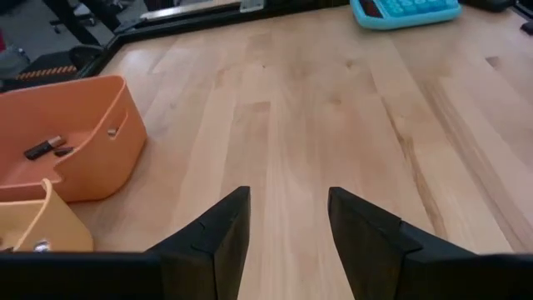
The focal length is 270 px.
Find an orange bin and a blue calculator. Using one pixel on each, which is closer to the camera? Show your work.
Orange bin: pixel (72, 109), depth ≈ 35.7 cm
Blue calculator: pixel (381, 15), depth ≈ 42.9 cm
Compare the depths: 35.7 < 42.9
Closer to the camera: orange bin
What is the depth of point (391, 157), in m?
0.268
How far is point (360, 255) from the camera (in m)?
0.080
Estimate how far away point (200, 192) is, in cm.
28.3
